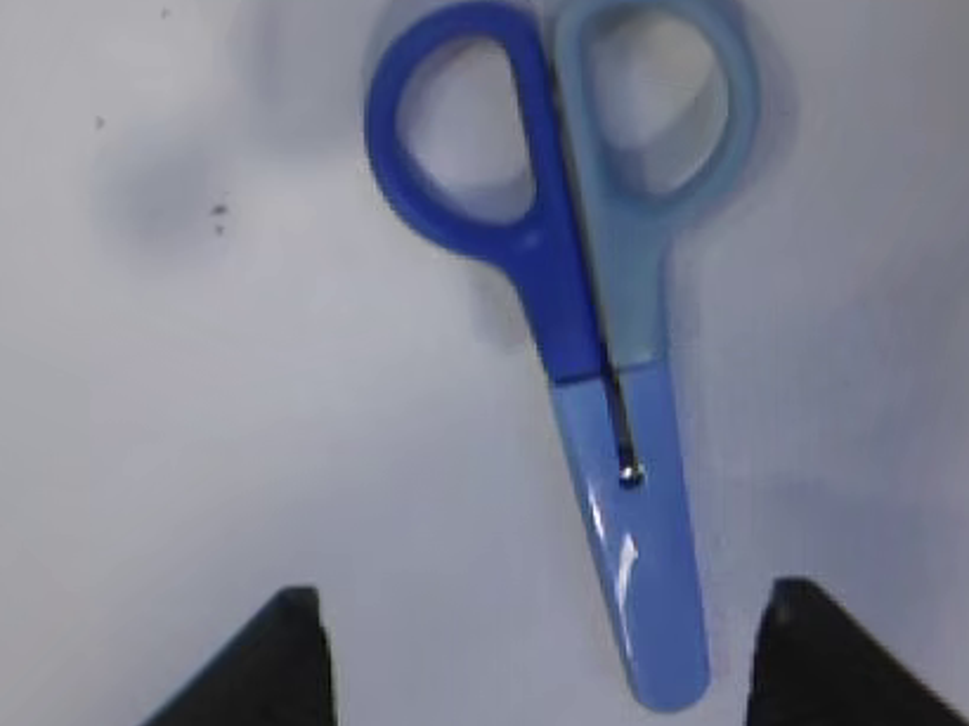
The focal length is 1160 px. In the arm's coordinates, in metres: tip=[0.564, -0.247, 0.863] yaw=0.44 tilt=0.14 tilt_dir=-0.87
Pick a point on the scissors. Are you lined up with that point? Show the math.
Scissors: pixel (580, 303)
Where the gripper would land: (515, 324)
Gap right in the image ≈ 0.010 m
Gap up in the image ≈ 0.006 m
Image right, in the arm's axes = (cos(yaw), sin(yaw)) = (cos(0.44), sin(0.44)) = (0.905, 0.426)
Image up, in the arm's axes = (-sin(yaw), cos(yaw)) = (-0.426, 0.905)
Move = gap right * image right + gap up * image up = 0.010 * (0.905, 0.426) + 0.006 * (-0.426, 0.905) = (0.006, 0.010) m
Goal = tip + move = (0.564, -0.247) + (0.006, 0.010) = (0.570, -0.237) m
Length of the move = sqrt(0.006^2 + 0.010^2) = 0.012 m
Lined up (within 0.02 m)? 0.012 < 0.02, so yes
